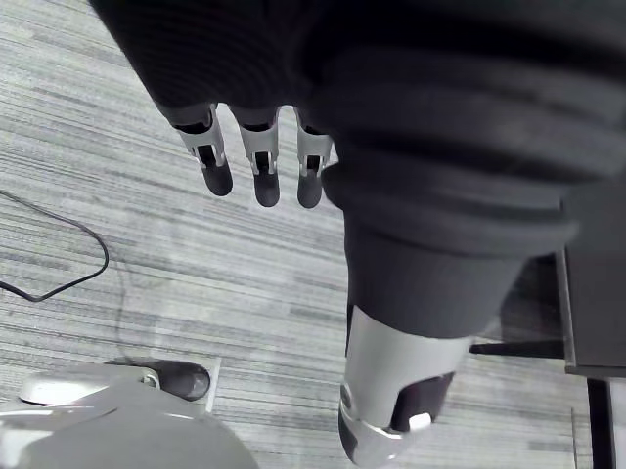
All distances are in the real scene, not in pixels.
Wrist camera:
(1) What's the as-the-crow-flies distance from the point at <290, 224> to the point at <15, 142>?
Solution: Just about 54.2 centimeters.
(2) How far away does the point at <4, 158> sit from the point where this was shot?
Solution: That's 53.4 centimeters.
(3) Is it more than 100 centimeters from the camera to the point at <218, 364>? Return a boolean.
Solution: false
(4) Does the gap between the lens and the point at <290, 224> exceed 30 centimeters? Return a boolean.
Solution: true
